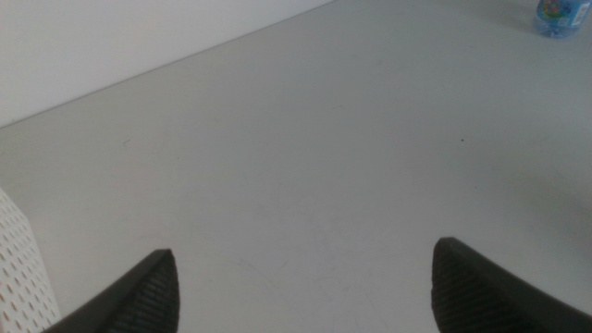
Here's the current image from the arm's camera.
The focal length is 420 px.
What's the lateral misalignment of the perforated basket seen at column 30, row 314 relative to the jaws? 223 mm to the left
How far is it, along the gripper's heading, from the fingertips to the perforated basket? 180 mm
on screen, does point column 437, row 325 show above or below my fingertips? below
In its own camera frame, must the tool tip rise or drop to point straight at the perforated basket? down
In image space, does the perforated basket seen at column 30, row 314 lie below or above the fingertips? below
